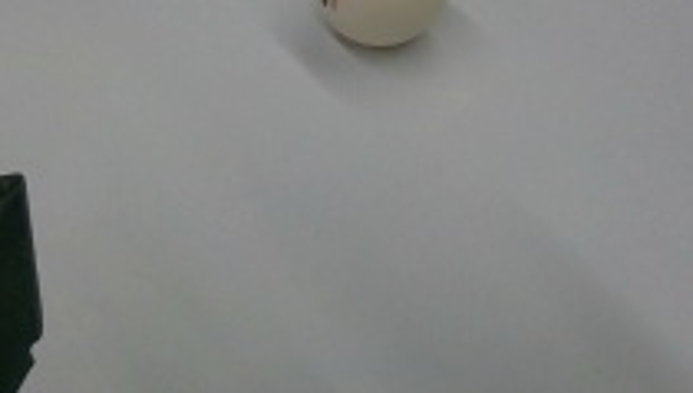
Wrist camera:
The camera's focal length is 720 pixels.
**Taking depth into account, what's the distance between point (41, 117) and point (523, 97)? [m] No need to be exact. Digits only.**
0.14

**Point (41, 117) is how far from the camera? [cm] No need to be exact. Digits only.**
19

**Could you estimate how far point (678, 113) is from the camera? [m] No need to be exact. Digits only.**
0.21

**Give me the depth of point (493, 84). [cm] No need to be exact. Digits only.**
21

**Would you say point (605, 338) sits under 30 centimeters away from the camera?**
yes

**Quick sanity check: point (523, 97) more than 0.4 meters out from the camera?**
no

